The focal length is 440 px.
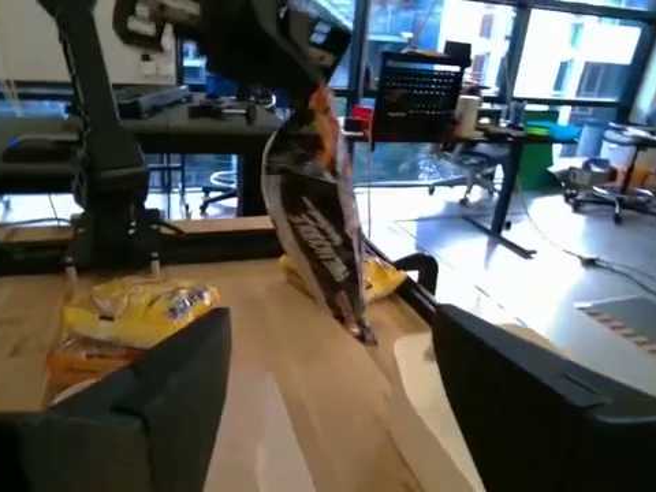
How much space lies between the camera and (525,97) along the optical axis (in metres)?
4.31

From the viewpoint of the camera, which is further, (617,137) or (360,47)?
(617,137)

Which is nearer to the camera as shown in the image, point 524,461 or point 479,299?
point 524,461

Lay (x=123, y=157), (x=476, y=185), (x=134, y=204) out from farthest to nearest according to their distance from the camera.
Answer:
(x=476, y=185)
(x=134, y=204)
(x=123, y=157)

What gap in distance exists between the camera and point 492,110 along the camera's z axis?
2831 millimetres

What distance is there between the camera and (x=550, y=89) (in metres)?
4.34

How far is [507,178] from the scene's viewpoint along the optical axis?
3.19m

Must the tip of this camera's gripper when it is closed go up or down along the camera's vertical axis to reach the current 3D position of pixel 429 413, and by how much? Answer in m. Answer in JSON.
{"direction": "down", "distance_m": 0.102}

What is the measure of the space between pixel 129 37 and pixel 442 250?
2926mm

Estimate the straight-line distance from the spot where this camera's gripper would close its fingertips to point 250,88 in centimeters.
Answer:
23.2

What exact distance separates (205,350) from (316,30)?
32.3 cm

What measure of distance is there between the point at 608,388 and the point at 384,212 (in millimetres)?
3630

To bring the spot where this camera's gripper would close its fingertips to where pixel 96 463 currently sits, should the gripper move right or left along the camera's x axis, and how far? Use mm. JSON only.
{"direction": "left", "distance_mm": 26}

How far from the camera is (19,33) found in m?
2.48

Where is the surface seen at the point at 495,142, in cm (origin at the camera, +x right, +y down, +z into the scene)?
(96.2, -59.7, 263.9)

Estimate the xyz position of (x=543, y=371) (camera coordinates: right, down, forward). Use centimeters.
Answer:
(3.4, 2.0, 7.2)

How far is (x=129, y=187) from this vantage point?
55.5 centimetres

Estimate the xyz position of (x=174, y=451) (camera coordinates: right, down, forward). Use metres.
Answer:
(-0.023, 0.031, 0.064)

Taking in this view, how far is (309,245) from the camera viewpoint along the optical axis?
27.8 centimetres

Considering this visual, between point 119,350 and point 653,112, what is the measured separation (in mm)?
5136

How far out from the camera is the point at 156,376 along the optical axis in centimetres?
6.6

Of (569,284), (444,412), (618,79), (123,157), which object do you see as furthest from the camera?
(618,79)

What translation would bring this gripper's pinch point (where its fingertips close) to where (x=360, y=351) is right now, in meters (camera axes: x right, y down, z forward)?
(0.031, 0.094, 0.366)

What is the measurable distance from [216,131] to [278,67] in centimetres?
65.1

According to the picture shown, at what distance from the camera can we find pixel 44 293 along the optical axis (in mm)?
517

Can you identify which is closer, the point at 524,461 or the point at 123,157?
the point at 524,461

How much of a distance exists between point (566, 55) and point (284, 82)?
4846mm
